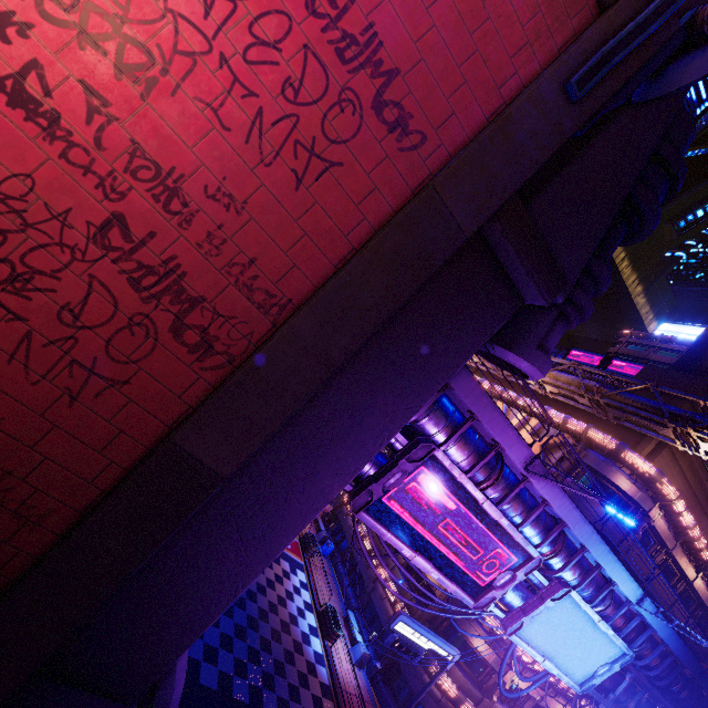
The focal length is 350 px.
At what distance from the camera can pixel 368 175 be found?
6188 millimetres

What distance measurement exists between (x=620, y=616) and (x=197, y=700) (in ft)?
60.8

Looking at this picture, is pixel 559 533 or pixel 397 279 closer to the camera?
pixel 397 279

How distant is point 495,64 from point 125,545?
10671 mm

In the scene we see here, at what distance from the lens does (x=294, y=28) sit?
5.38 m

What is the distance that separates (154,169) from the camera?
523 cm

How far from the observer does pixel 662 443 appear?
25.2 meters

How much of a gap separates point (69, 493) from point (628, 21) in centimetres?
1317

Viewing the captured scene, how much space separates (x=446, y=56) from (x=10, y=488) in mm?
10104

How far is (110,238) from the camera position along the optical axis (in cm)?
524

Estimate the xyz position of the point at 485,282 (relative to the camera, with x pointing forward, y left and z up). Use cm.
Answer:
(838, -310, 169)

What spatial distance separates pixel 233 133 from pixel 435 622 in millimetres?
29477

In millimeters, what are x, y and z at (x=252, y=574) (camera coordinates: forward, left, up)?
(8180, 2339, -5100)

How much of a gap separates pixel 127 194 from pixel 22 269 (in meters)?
1.80

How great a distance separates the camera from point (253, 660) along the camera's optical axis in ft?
58.6

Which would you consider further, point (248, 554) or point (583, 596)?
point (583, 596)

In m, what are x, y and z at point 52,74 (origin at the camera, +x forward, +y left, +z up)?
(4.67, 3.98, 3.68)

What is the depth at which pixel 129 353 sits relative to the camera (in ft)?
18.5

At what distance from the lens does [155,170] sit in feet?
17.2

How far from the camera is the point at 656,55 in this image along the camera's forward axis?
7.22 m

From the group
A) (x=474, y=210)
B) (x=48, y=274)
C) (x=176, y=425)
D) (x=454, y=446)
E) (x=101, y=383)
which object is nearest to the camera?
(x=48, y=274)

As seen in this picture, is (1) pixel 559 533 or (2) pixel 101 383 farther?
(1) pixel 559 533

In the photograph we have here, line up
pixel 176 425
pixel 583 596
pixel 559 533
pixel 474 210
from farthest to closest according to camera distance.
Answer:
pixel 583 596
pixel 559 533
pixel 474 210
pixel 176 425
